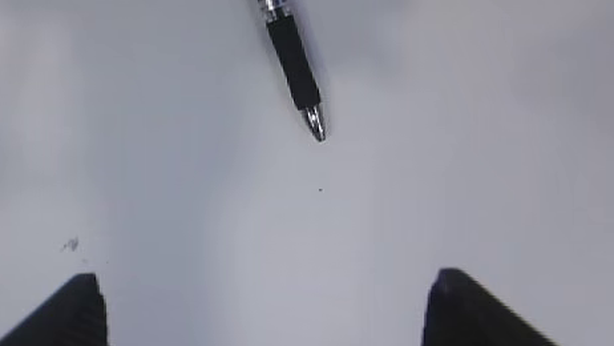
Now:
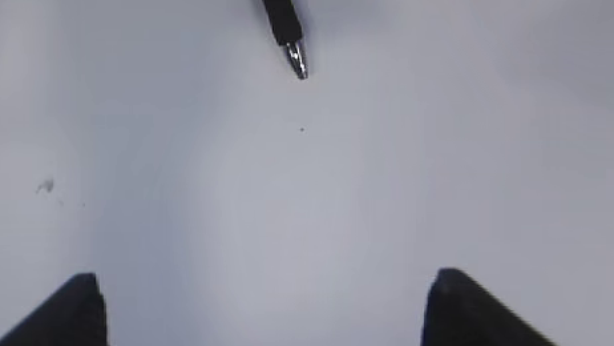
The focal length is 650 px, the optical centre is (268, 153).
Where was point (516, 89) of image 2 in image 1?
[529, 152]
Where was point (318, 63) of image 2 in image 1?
[335, 126]
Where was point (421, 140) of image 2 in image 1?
[437, 201]
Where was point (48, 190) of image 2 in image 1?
[72, 249]
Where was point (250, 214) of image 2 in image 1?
[268, 273]
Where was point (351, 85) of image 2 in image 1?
[367, 147]
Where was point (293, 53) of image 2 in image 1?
[311, 116]
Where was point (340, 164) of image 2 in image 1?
[357, 224]
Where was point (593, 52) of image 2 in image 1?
[604, 117]
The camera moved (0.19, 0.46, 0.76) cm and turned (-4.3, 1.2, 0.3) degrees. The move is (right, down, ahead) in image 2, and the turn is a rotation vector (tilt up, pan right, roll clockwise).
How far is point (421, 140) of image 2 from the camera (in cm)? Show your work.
In image 1: (437, 201)
Lens distortion: small
With the camera's turn undone = (437, 201) rotated by (4.3, -1.2, -0.3) degrees = (422, 151)
Shift in y = 151 - 140 = 11 px
Pixels from centre = 151 - 153 = -2 px
Depth = (focal length * move down - pixels from centre * move ahead) / shift = (650 * 0.46 - (-2) * 0.76) / 11 = (299 - (-1.52)) / 11 = 300.52 / 11 = 27.3 cm
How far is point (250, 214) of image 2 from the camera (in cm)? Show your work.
In image 1: (268, 273)
Lens distortion: small
With the camera's turn undone = (268, 273) rotated by (4.3, -1.2, -0.3) degrees = (255, 223)
Shift in y = 223 - 214 = 9 px, too small to triangulate
Estimated depth ≈ 28.3 cm
